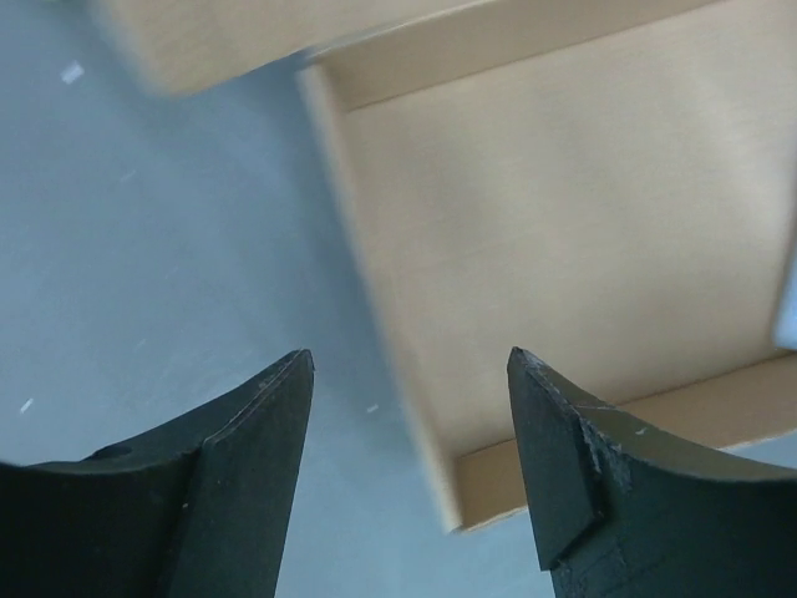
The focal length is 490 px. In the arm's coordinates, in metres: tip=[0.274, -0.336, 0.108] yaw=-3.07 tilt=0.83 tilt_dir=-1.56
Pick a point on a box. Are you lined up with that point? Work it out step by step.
Box: at (574, 213)
Going straight down, the gripper lands at: (398, 331)
Error right in the image ≈ 0.086 m
Error up in the image ≈ 0.057 m
Image right, in the arm's axes = (cos(yaw), sin(yaw)) = (cos(-3.07), sin(-3.07)) = (-0.997, -0.072)
Image up, in the arm's axes = (-sin(yaw), cos(yaw)) = (0.072, -0.997)
Move = error right · image right + error up · image up = 0.086 · (-0.997, -0.072) + 0.057 · (0.072, -0.997) = (-0.082, -0.063) m
Goal = tip + move = (0.274, -0.336) + (-0.082, -0.063) = (0.192, -0.399) m
Length of the move = √((-0.082)² + (-0.063)²) = 0.103 m
Lined up (within 0.02 m)? 0.103 ≥ 0.02, so no
